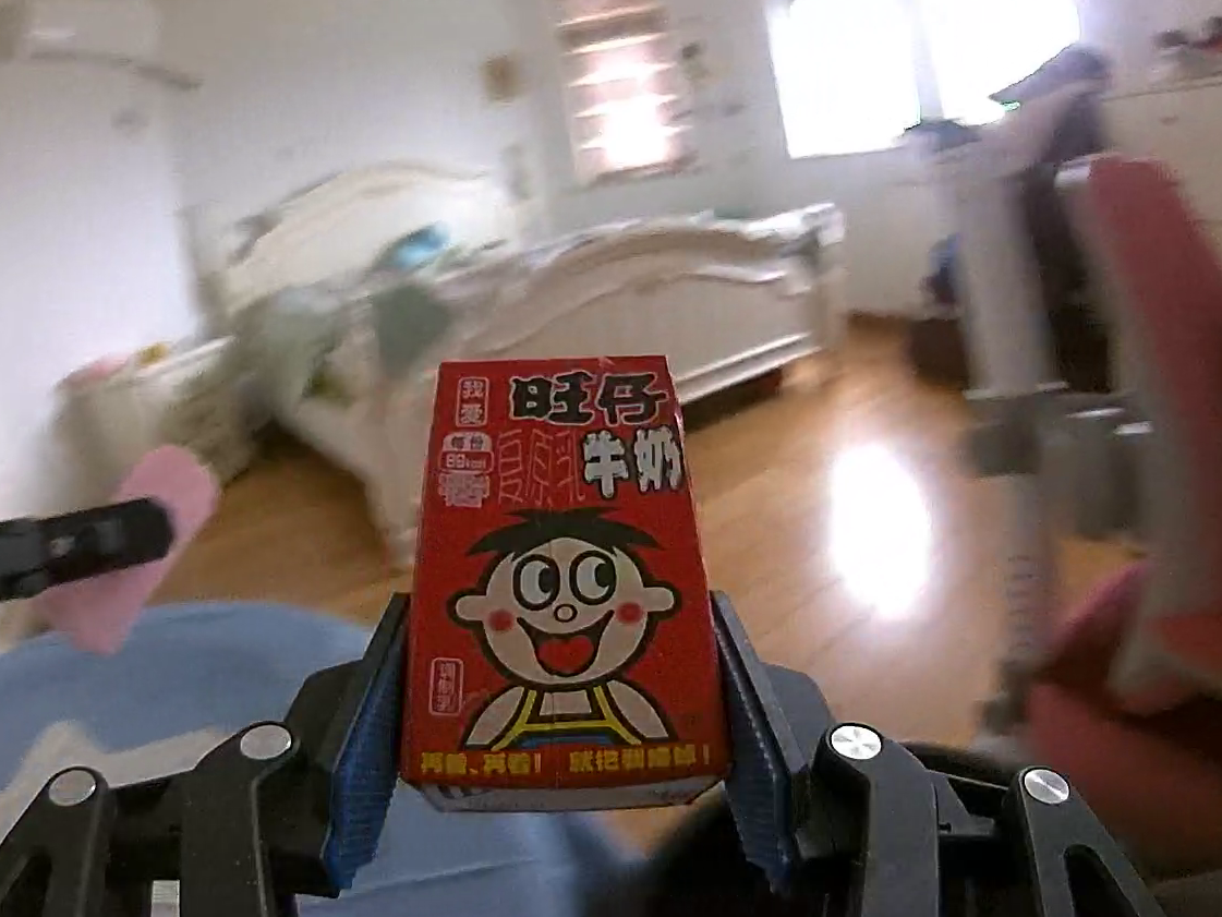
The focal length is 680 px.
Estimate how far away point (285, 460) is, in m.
2.87
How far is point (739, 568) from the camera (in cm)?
147.0
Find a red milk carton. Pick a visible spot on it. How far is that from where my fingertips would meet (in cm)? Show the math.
Where the fingertips would meet: at (553, 641), depth ≈ 12.9 cm
Red milk carton: at (558, 588), depth ≈ 10.4 cm
Forward = object depth − fingertip depth = 10.4 − 12.9 = -2.5 cm
Right of the fingertips ≈ 0.1 cm
Down from the fingertips ≈ -1.6 cm
Distance = √(forward² + right² + down²) = √((-2.5)² + 0.1² + (-1.6)²) = 3.0 cm
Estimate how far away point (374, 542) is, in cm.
191.5
